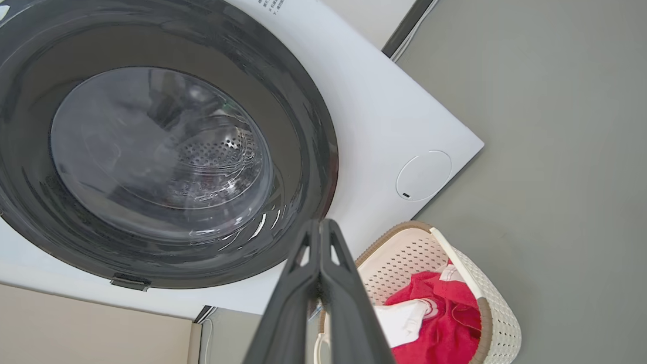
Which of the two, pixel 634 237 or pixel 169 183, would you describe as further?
pixel 169 183

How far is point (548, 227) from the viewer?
16.20 inches

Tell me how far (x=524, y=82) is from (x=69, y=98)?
0.702 m

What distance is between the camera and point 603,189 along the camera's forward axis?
37.4cm

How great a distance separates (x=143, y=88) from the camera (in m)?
0.361

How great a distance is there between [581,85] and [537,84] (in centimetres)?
6.8

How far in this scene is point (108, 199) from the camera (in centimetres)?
43.5

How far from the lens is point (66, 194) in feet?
1.286

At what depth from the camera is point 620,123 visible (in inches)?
15.04

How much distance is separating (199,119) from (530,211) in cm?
51.3

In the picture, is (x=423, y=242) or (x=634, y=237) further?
(x=423, y=242)

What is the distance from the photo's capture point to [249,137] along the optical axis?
42.7 cm

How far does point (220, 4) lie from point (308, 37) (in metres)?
0.108

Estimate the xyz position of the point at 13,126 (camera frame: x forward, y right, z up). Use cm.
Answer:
(31.2, -36.6, 6.6)

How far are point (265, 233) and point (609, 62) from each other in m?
0.602

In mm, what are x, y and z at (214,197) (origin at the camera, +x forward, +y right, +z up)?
(492, -188, -28)

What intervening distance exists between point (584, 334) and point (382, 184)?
1.073ft

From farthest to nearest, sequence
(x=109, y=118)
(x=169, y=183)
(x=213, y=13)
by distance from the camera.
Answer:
(x=169, y=183), (x=109, y=118), (x=213, y=13)

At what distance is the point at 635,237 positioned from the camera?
1.086 feet

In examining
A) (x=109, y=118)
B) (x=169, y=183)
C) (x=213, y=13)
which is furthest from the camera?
(x=169, y=183)

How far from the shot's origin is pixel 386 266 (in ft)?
1.674

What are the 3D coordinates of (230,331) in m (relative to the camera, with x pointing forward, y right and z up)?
(1.142, -0.373, -0.601)
